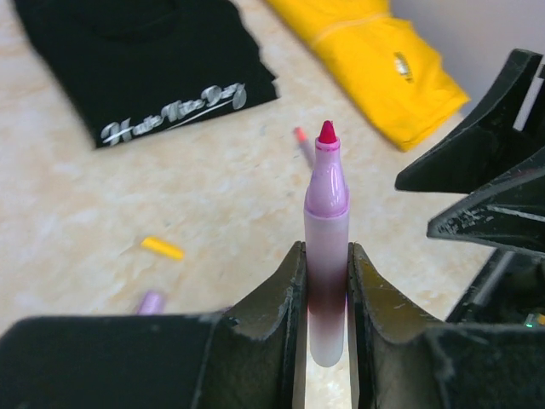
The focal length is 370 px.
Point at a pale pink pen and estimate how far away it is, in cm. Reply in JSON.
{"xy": [326, 212], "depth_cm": 11.2}
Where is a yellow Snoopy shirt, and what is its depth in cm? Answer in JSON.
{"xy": [381, 61], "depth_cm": 65.2}
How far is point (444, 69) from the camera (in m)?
0.791
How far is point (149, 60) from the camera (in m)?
0.449
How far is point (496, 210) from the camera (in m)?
0.209
